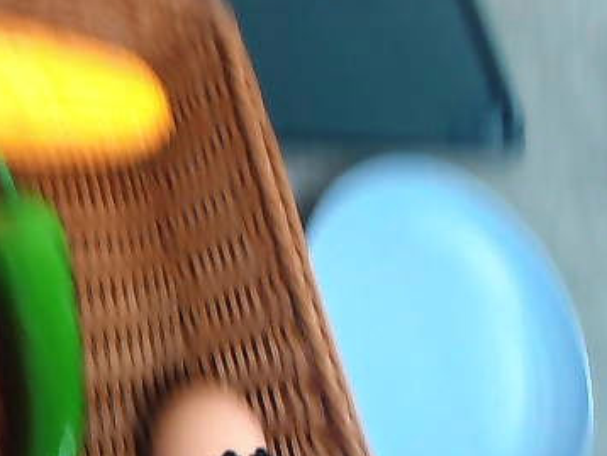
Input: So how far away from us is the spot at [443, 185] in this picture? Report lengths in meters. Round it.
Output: 0.46 meters
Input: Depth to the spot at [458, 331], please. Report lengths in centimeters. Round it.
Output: 44 centimeters
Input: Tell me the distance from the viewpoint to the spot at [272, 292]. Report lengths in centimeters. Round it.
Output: 31 centimeters
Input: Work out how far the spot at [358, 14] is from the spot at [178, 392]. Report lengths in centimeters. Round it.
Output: 29 centimeters
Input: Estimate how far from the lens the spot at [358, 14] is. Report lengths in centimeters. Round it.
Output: 49 centimeters
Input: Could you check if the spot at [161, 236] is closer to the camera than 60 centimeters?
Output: yes
